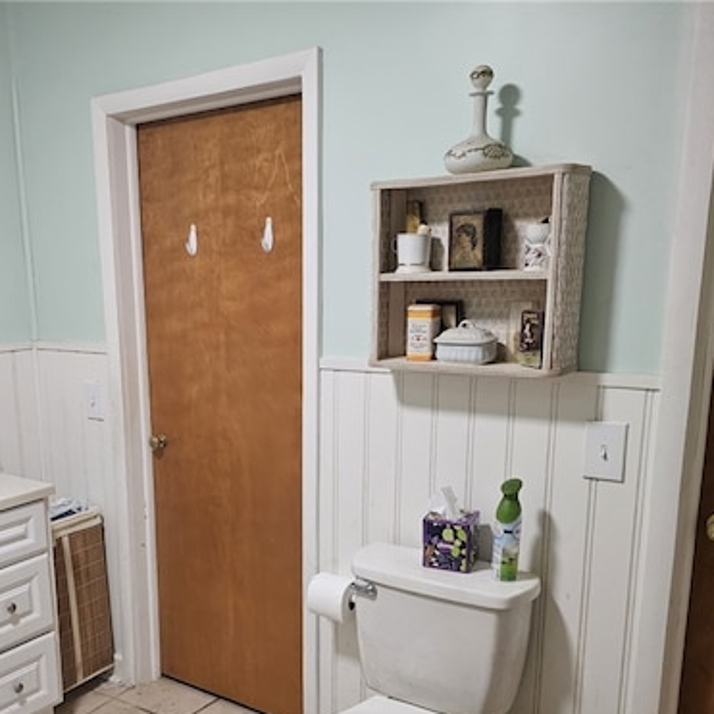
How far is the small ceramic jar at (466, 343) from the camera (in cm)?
178.5
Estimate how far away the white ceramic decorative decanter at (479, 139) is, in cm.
169.1
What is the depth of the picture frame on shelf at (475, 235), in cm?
179.0
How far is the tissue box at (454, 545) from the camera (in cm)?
189.2
